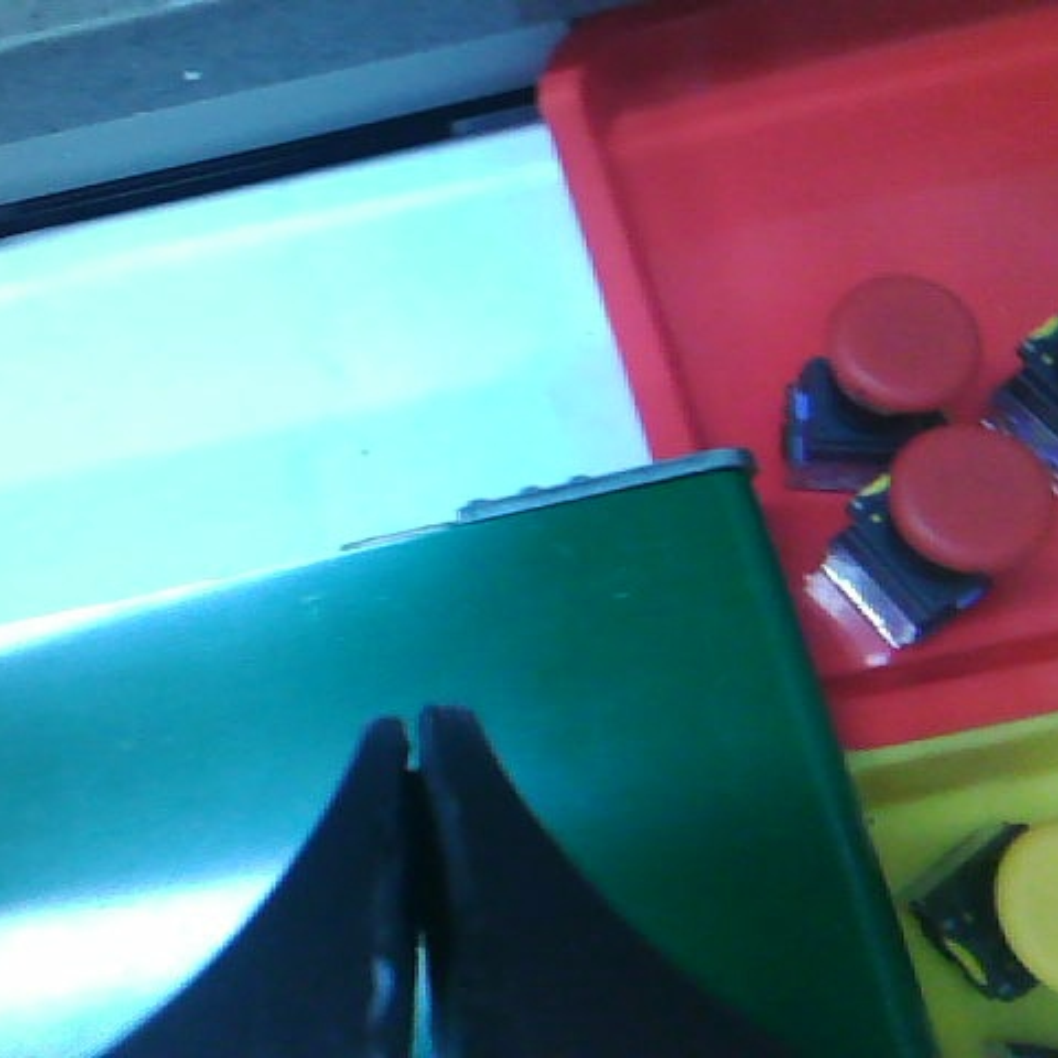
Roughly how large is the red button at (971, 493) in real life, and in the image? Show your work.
Physical span: about 3.6 cm
Endpoints: (956, 570), (985, 427)
Span in pixels = sqrt((985 - 956)^2 + (570 - 427)^2) = 146 px
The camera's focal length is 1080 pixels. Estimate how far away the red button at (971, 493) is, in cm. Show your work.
Distance = focal length * physical span / span in pixels = 1080 * 3.6 / 146 = 26.6 cm
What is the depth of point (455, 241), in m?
0.39
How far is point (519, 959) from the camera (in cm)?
7.0
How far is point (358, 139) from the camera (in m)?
0.41
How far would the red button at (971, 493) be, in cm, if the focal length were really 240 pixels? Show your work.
Distance = focal length * physical span / span in pixels = 240 * 3.6 / 146 = 5.9 cm
